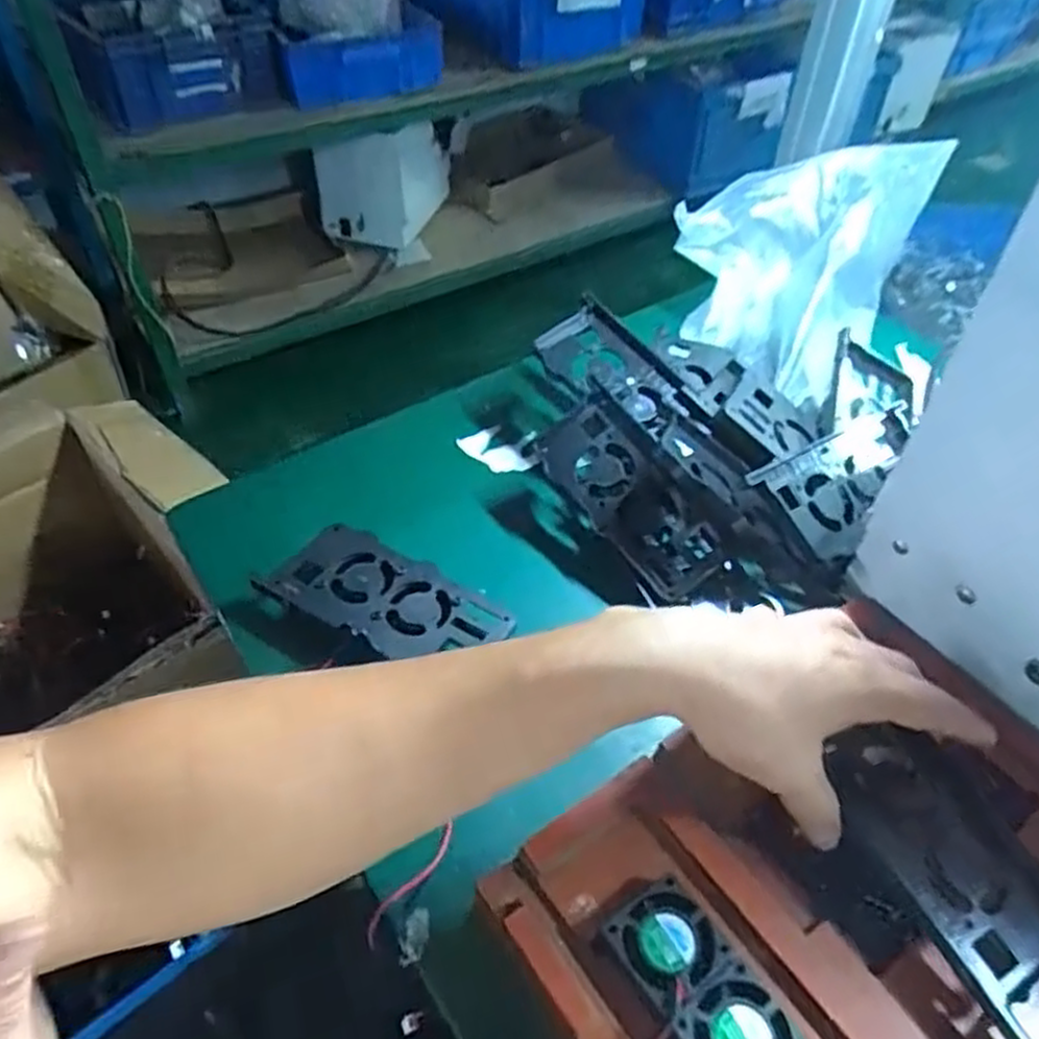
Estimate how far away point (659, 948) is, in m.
0.309
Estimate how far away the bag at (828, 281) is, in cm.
57.1
